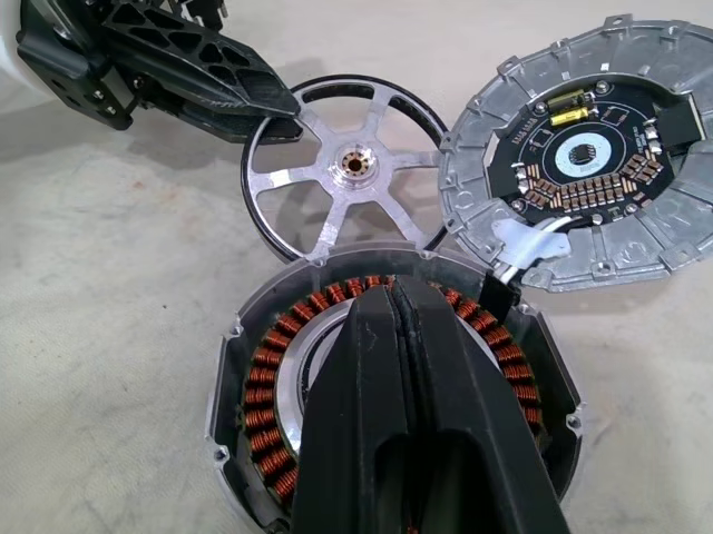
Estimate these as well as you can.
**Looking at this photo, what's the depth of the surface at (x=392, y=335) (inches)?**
about 2.9 in

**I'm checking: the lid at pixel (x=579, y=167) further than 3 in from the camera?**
yes

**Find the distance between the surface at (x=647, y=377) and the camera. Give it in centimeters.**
about 13.5 cm

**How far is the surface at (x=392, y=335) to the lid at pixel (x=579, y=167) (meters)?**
about 0.092 m

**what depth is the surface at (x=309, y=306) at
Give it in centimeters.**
about 12.7 cm

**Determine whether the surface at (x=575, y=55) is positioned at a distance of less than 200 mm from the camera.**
yes

